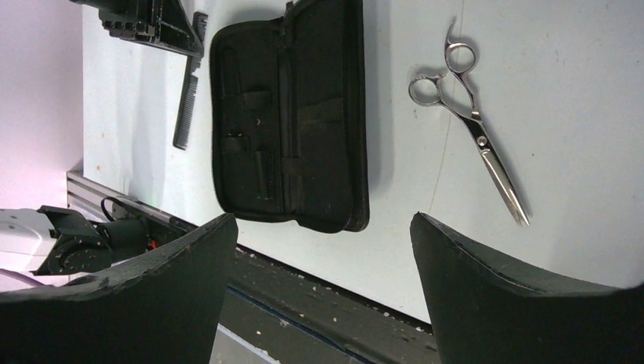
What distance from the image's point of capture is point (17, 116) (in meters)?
0.598

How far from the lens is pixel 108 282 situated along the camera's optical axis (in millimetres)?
73

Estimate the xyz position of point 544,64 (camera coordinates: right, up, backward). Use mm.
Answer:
(157, 85, -231)

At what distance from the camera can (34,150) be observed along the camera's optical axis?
0.629 m

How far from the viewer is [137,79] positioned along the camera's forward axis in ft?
1.688

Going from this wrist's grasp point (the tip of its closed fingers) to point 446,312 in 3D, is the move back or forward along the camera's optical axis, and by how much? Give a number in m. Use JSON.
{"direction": "back", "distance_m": 0.040}

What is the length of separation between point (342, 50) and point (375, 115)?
0.223ft

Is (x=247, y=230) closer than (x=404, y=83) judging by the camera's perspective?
No

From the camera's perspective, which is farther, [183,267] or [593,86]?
[593,86]

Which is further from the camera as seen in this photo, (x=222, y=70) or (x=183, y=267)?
(x=222, y=70)

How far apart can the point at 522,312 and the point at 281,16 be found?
14.35 inches

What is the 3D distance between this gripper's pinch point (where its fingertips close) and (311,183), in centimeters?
18.1

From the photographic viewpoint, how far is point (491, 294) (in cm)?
8.0

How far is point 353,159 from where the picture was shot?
0.274m

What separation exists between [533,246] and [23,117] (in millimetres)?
824

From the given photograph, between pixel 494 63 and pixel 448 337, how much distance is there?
0.718 ft

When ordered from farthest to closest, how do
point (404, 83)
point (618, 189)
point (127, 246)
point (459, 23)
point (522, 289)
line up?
point (127, 246)
point (404, 83)
point (459, 23)
point (618, 189)
point (522, 289)

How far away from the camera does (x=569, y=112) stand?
22.6cm

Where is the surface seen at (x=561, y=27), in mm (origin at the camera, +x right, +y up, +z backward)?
(164, 108, -224)

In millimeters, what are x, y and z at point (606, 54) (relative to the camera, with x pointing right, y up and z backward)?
(186, 85, -213)

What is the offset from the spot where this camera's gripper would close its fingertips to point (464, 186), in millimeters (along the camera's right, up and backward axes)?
(115, 14, -118)

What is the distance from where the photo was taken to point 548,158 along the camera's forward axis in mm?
235

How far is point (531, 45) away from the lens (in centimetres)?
23.4

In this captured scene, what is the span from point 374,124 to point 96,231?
40.7cm

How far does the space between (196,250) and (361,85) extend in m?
0.206

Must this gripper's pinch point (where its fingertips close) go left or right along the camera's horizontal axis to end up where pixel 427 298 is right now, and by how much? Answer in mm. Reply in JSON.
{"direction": "right", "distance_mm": 41}

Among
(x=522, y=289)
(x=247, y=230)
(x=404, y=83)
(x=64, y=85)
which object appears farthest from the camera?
(x=64, y=85)
